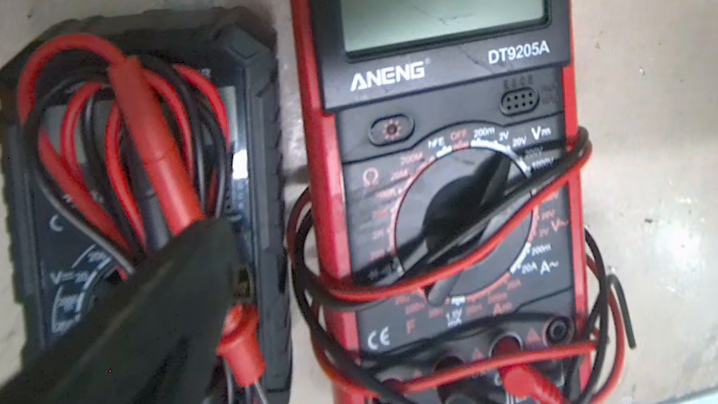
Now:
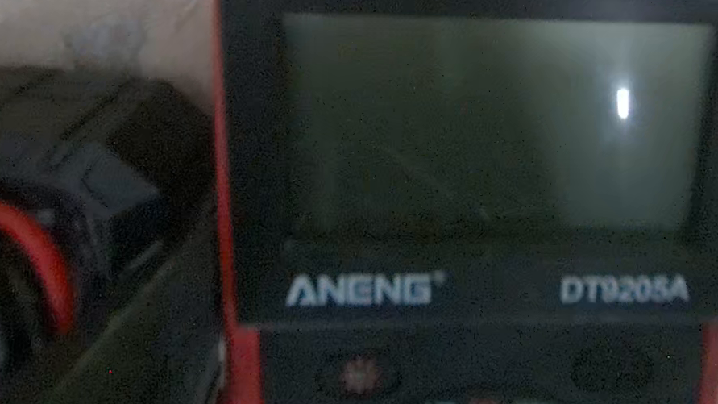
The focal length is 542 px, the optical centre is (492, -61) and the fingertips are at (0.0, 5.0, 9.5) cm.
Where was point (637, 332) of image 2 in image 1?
[528, 76]
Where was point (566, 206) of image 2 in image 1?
[483, 15]
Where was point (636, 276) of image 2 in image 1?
[523, 44]
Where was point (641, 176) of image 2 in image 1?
out of view
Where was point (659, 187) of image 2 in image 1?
out of view
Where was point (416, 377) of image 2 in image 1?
[421, 124]
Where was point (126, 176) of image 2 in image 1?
[251, 41]
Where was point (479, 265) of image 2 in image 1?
[446, 51]
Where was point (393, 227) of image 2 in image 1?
[399, 39]
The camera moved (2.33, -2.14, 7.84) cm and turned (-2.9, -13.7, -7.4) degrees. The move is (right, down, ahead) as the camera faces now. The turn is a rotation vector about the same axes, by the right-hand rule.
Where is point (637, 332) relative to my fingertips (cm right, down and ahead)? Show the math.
Same point in image 1: (528, 76)
Lens distortion: small
Corrected for the turn = (528, 76) rotated by (2.9, 13.7, 7.4) degrees = (644, 64)
Shift in y = 64 - 332 = -268 px
Pixels from centre = 64 - (-61) = 125 px
Depth = (focal length × move down - pixels from centre × move ahead) / shift = (542 × (-2.14) - 125 × 7.84) / (-268) = (-1159.88 - 980) / (-268) = -2139.88 / (-268) = 8.0 cm
Right of the camera ≈ 2.1 cm
Down from the camera ≈ 5.4 cm
From the fingertips = (right, down, depth) - fingertips = (2.1, 5.4, 8.0) - (0.0, 5.0, 9.5) = (2.1, 0.4, -1.5) cm
If I closed now, would that point be between the fingertips? maybe
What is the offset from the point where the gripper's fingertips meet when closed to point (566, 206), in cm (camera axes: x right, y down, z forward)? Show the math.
Same point in image 1: (483, 15)
Lens distortion: small
Corrected for the turn = (483, 15) rotated by (2.9, 13.7, 7.4) degrees = (606, -5)
Shift in y = -5 - 206 = -211 px
Pixels from centre = -5 - (-61) = 56 px
Depth = (focal length × move down - pixels from centre × move ahead) / shift = (542 × (-2.14) - 56 × 7.84) / (-211) = (-1159.88 - 439.04) / (-211) = -1598.92 / (-211) = 7.6 cm
Right of the camera ≈ 1.0 cm
Down from the camera ≈ 3.5 cm
From the fingertips = (right, down, depth) - fingertips = (1.0, 3.5, 7.6) - (0.0, 5.0, 9.5) = (1.0, -1.5, -1.9) cm
If I closed now, would that point be between the fingertips? no
